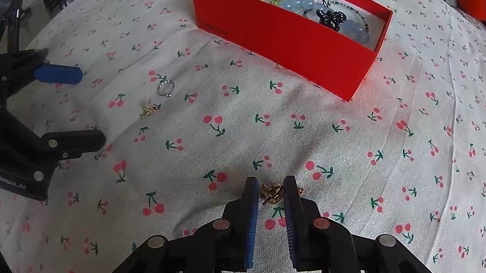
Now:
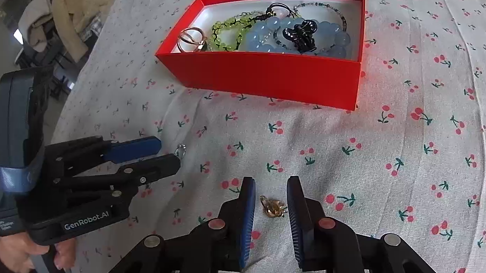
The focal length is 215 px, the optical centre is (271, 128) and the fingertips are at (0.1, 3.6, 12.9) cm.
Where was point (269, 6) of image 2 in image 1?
out of view
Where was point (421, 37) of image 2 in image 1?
[421, 73]
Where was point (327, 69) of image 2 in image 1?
[345, 49]
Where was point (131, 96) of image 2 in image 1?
[140, 15]
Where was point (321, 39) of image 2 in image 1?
[345, 31]
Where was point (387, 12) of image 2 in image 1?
[399, 43]
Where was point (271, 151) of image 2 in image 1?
[264, 105]
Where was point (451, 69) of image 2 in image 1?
[437, 106]
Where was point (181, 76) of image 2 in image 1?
[201, 13]
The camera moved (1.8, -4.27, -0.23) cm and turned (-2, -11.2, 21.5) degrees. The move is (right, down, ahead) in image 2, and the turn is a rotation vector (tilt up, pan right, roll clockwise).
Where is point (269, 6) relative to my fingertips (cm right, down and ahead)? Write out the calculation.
Match in image 1: out of view, so can't triangulate
Estimated depth ≈ 16.9 cm
Right of the camera ≈ -0.2 cm
Down from the camera ≈ -10.9 cm
Offset = (right, down, depth) − fingertips = (-0.2, -10.9, 16.9) − (0.1, 3.6, 12.9) = (-0.3, -14.5, 4.0) cm
Would the fingertips close on that exact spot? no
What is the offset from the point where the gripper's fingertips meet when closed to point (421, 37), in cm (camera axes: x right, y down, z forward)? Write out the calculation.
Match in image 1: (421, 73)
Lens distortion: too large to triangulate
Estimated depth ≈ 16.2 cm
Right of the camera ≈ 15.0 cm
Down from the camera ≈ -9.1 cm
Offset = (right, down, depth) − fingertips = (15.0, -9.1, 16.2) − (0.1, 3.6, 12.9) = (14.9, -12.7, 3.3) cm
Would the fingertips close on that exact spot? no
